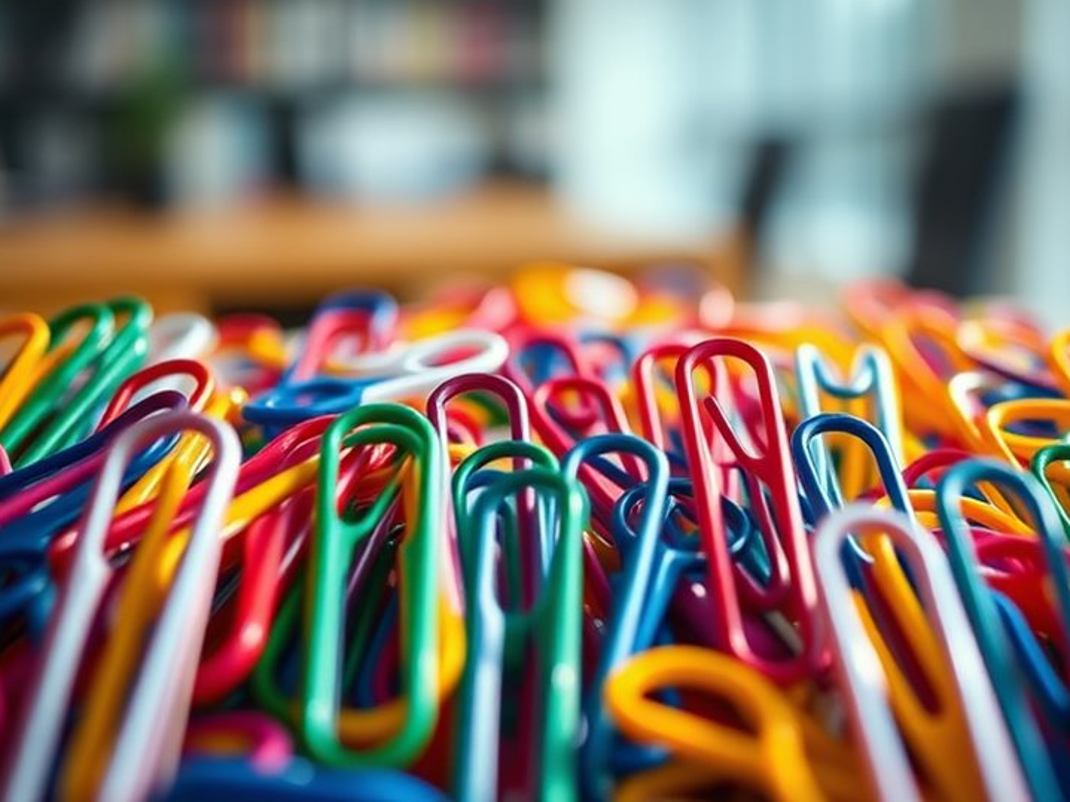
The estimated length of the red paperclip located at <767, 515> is 3 cm.
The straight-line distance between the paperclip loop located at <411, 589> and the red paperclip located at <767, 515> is 3 cm.
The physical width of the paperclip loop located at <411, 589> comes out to 1 cm.
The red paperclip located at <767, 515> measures 1 cm across.
